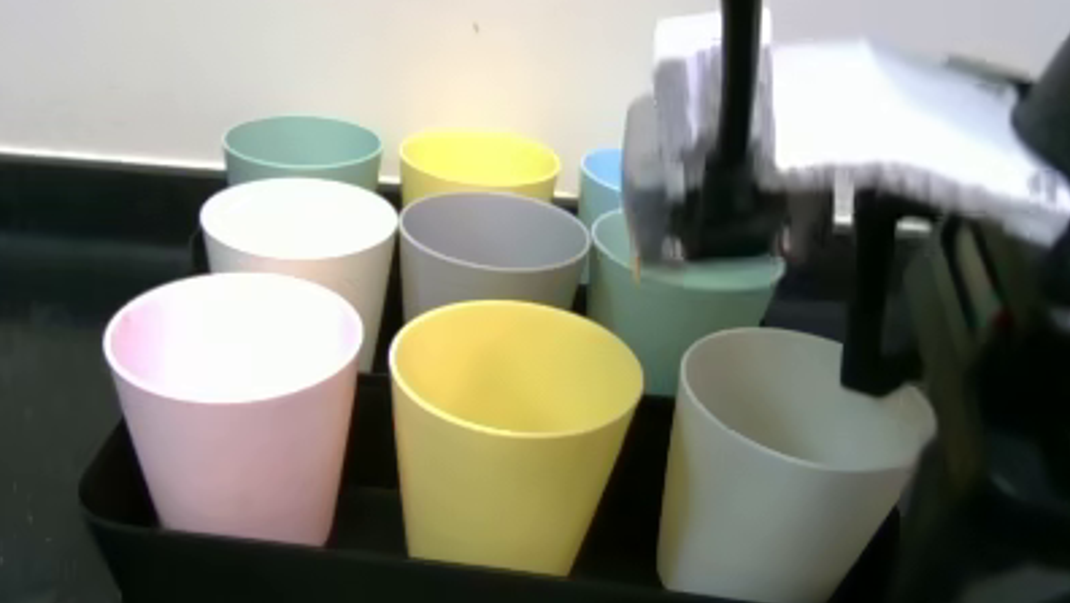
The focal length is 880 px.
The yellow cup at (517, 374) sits 12 inches from the camera.
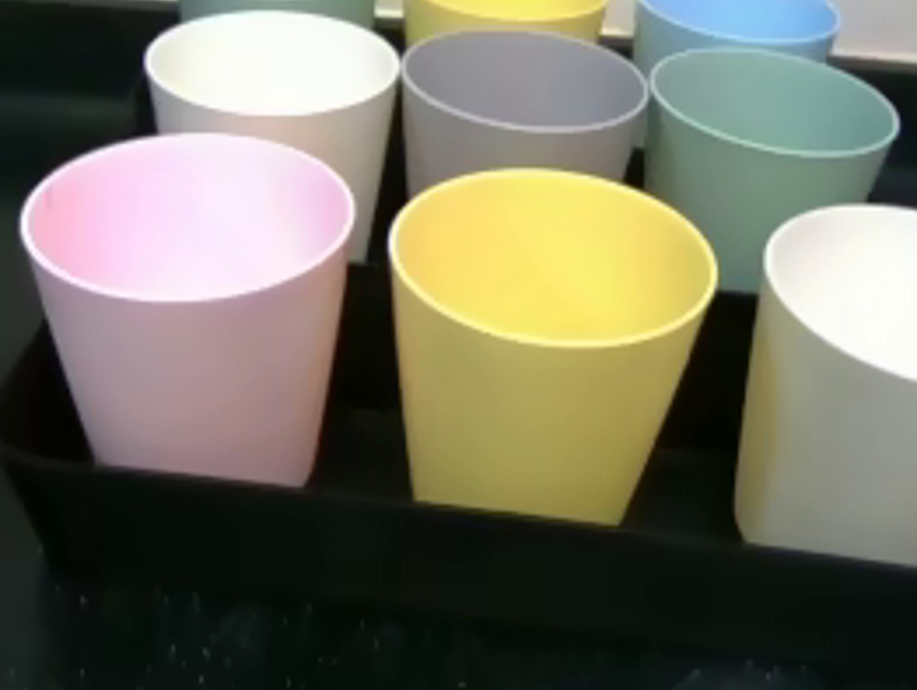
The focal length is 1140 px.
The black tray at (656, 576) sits 10 inches from the camera.
